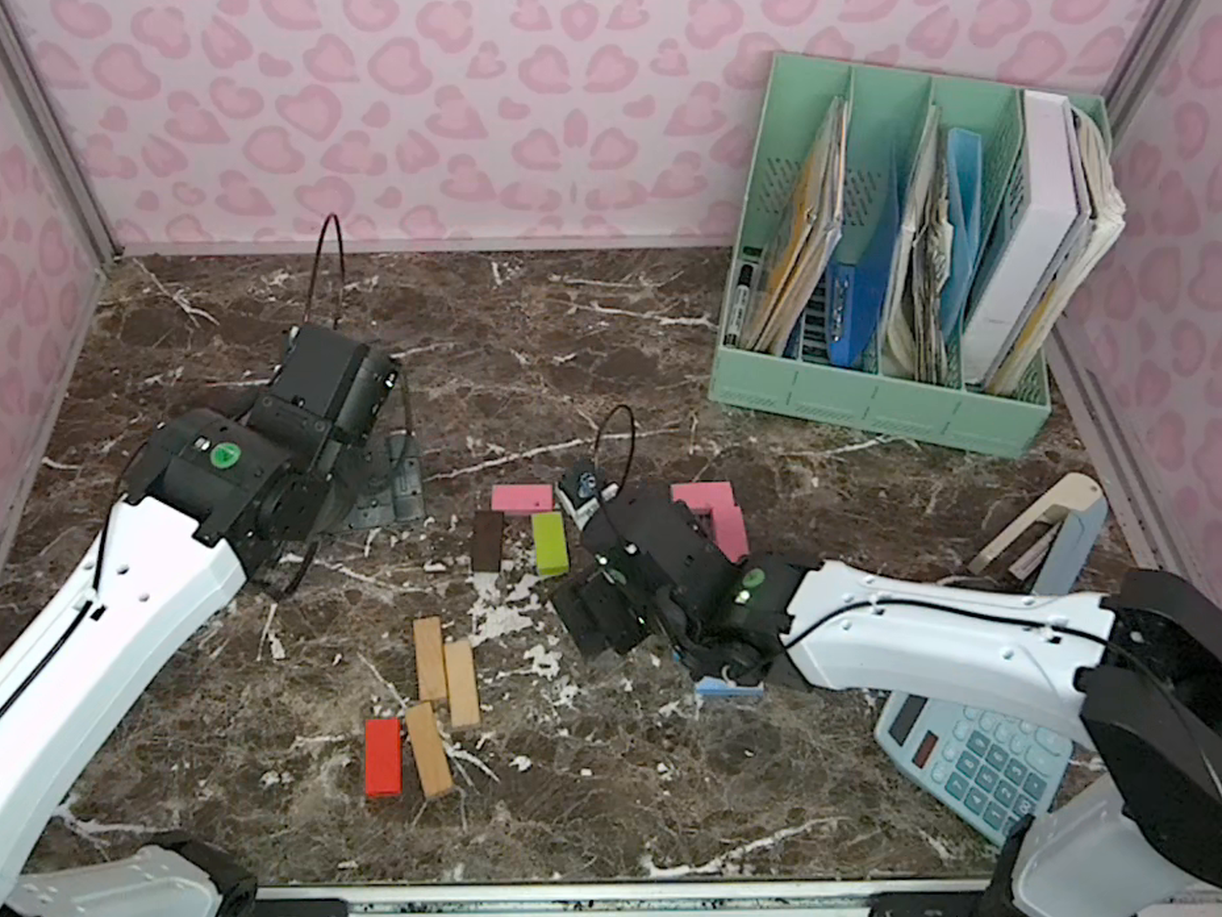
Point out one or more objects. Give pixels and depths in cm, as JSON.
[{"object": "blue mesh folder", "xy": [855, 297], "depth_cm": 117.2}, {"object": "white binder folder", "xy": [1058, 234], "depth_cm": 90.6}, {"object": "green desktop file organizer", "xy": [906, 251], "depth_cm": 93.2}, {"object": "wooden block", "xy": [433, 763], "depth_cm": 83.2}, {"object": "wooden block tilted", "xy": [459, 662], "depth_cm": 89.4}, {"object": "wooden block upright", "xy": [428, 636], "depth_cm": 90.6}]
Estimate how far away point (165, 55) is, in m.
1.072
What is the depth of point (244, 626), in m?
0.925
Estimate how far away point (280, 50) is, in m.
1.072
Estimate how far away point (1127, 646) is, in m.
0.487
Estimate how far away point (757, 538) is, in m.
0.980
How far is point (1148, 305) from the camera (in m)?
1.090
